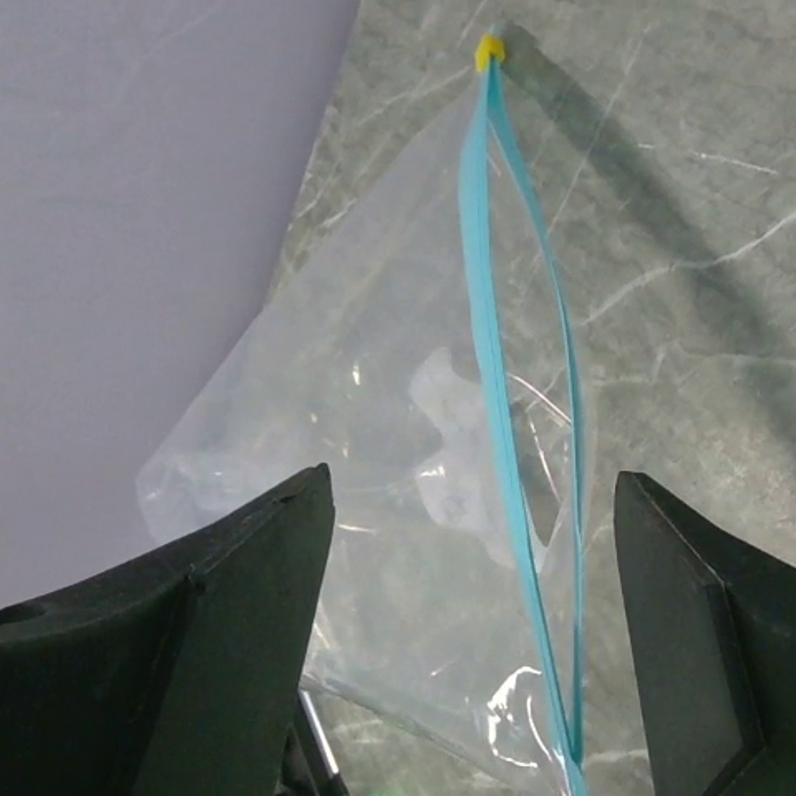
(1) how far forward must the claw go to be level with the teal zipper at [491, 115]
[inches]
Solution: 7.2
